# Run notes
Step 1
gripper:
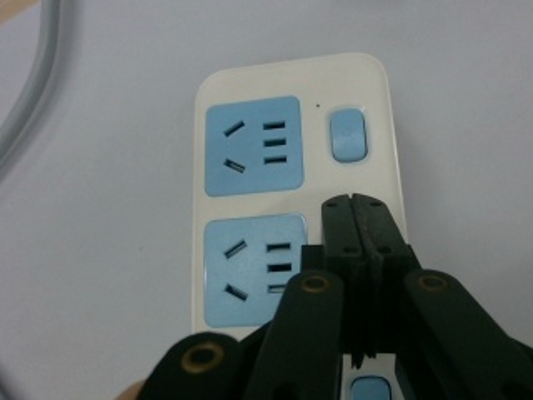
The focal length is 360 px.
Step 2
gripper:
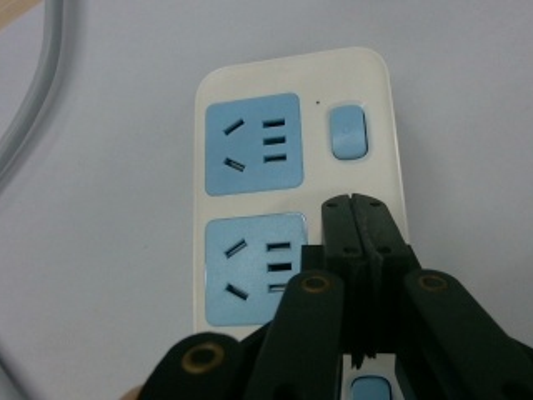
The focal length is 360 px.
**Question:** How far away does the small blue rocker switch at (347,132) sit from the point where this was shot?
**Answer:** 11.8 cm

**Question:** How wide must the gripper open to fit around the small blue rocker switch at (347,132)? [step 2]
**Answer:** 1.1 cm

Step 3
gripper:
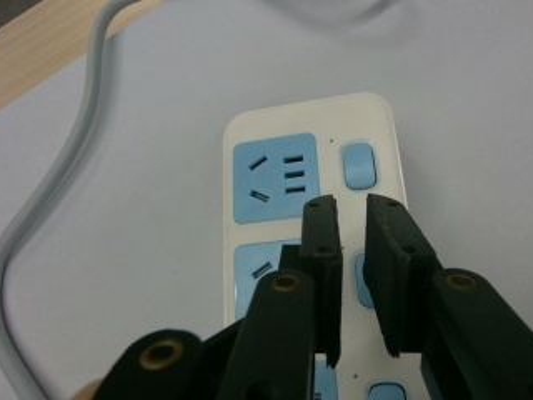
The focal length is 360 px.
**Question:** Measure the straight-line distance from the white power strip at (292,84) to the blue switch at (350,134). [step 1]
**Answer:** 2.9 cm

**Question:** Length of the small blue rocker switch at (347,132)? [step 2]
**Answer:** 1.8 cm

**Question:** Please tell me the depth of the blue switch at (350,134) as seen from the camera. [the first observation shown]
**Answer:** 12.0 cm

